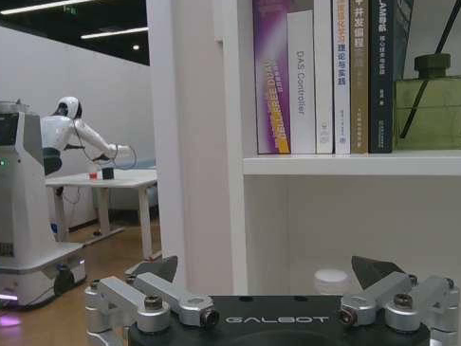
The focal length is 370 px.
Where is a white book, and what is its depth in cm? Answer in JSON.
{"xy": [303, 118], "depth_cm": 45.4}
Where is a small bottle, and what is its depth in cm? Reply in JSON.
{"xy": [433, 122], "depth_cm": 45.9}
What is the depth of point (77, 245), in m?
2.84
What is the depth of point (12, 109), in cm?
234.4
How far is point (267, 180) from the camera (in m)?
0.53
